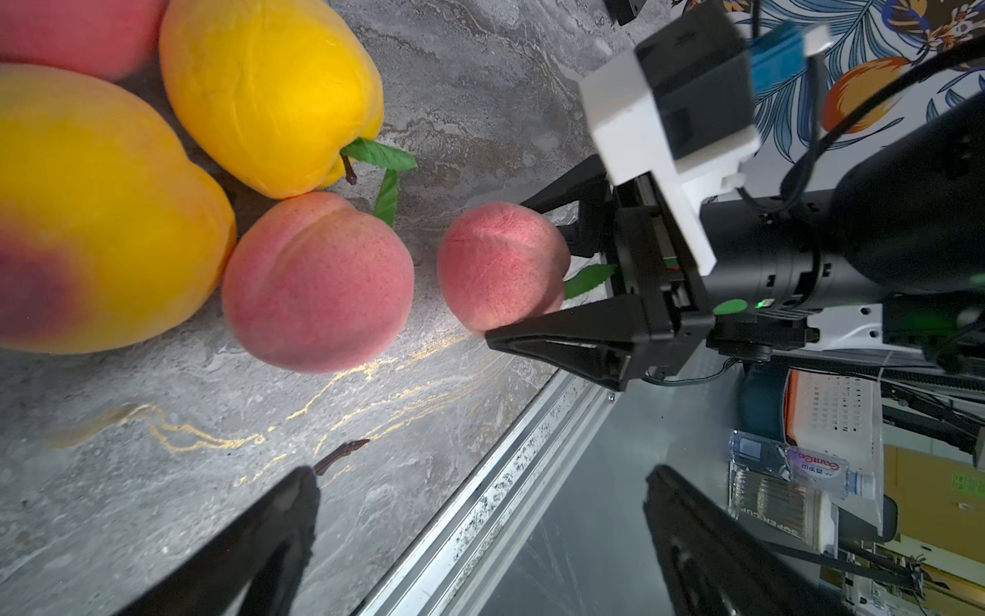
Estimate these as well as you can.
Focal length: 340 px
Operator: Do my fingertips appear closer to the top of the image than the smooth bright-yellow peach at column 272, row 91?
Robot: no
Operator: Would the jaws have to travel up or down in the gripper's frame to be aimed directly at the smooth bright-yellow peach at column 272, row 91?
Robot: up
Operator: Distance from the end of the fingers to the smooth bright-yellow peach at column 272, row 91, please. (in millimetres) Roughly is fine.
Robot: 141 millimeters
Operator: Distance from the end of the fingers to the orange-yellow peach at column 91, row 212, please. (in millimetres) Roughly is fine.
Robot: 128 millimeters
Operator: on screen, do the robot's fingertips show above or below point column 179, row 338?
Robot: below
